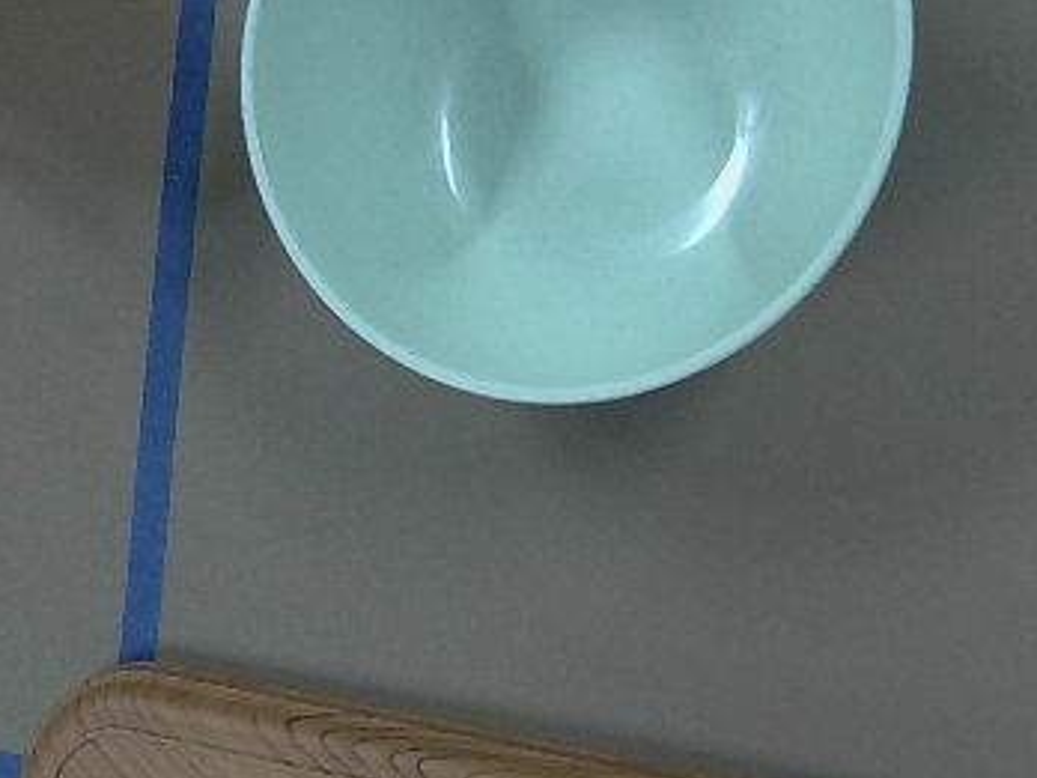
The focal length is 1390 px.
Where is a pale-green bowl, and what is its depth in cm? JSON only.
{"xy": [576, 31], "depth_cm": 32.2}
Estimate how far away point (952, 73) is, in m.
0.307
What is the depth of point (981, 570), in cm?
30.1
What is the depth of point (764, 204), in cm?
30.2
